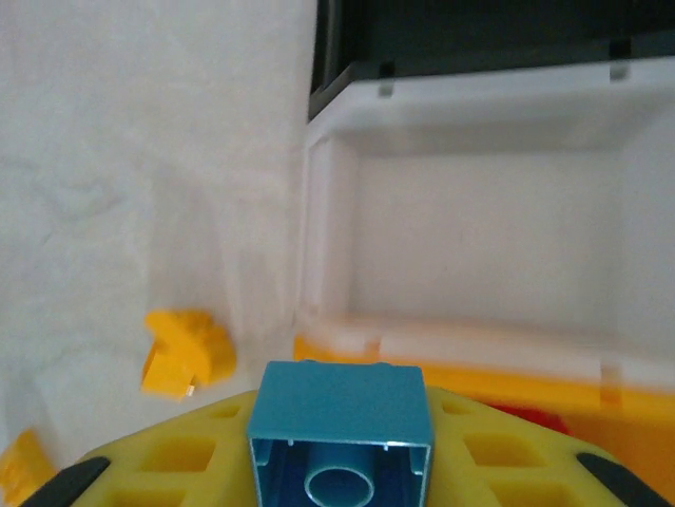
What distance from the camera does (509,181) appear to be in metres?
0.24

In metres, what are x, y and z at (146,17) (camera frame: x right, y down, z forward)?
(-0.148, -0.188, 0.325)

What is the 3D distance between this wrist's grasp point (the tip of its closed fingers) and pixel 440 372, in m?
0.09

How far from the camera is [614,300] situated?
0.22 m

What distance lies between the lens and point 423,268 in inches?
9.81

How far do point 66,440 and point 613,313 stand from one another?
0.39 meters

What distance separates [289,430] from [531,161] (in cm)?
22.1

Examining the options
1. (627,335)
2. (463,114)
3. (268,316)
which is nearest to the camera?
(463,114)

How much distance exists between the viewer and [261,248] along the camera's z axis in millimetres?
283

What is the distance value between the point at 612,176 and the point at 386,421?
0.718 feet

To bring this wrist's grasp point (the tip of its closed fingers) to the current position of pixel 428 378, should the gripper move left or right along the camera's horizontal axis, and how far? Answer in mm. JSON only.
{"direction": "right", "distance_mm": 38}

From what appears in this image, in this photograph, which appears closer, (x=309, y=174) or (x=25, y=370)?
(x=309, y=174)

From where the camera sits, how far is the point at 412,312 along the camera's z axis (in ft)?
0.82

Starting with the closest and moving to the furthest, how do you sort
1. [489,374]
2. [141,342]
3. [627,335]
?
[489,374] < [627,335] < [141,342]

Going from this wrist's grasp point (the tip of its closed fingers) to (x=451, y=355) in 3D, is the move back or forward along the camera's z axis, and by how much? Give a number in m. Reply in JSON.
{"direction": "forward", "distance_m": 0.075}

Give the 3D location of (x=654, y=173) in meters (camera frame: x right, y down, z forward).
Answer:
(0.168, -0.042, 0.215)

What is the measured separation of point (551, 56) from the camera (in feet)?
0.54

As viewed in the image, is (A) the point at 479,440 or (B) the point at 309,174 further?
(B) the point at 309,174

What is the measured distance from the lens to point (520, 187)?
235 millimetres

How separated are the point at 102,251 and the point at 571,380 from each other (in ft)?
1.06

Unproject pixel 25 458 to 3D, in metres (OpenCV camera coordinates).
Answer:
(-0.236, 0.157, 0.316)

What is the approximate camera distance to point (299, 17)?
0.935 feet

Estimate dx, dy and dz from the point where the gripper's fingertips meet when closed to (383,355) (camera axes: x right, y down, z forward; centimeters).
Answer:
(2.0, 0.7, 8.2)

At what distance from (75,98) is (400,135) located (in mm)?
286

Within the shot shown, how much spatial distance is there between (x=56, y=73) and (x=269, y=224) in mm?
246

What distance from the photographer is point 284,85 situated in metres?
0.28

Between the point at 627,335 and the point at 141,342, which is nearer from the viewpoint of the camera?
the point at 627,335
